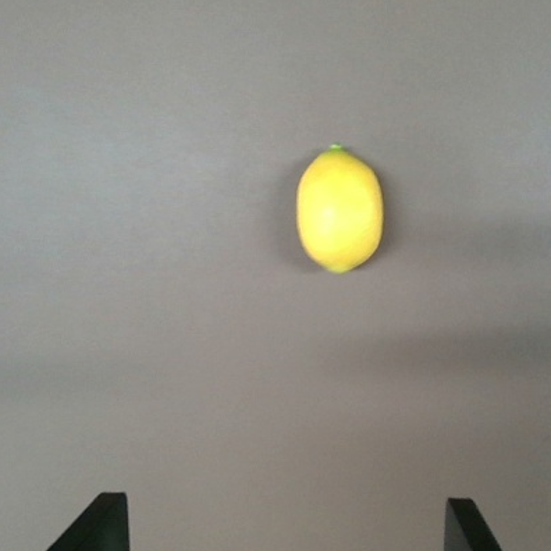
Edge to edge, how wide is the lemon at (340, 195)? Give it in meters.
0.061 m.
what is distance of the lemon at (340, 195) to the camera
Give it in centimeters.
37.7 cm.
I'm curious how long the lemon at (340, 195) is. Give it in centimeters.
9.4 cm.
